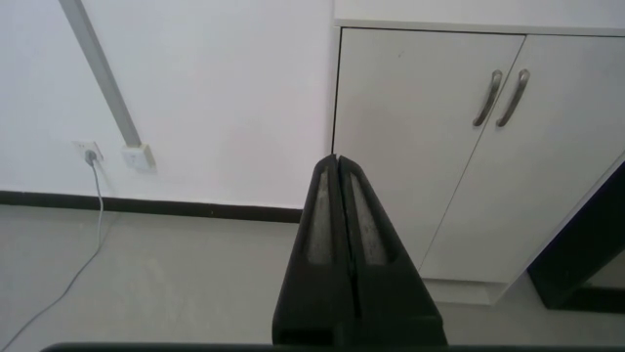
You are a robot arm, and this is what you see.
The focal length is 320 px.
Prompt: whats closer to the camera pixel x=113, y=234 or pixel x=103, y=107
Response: pixel x=103, y=107

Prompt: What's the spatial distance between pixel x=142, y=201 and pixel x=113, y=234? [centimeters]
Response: 13.4

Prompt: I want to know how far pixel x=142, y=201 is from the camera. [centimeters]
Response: 105.3

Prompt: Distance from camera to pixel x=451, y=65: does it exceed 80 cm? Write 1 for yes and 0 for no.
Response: 0

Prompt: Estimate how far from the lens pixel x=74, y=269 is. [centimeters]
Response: 95.1

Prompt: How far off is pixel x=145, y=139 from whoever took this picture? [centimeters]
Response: 88.3

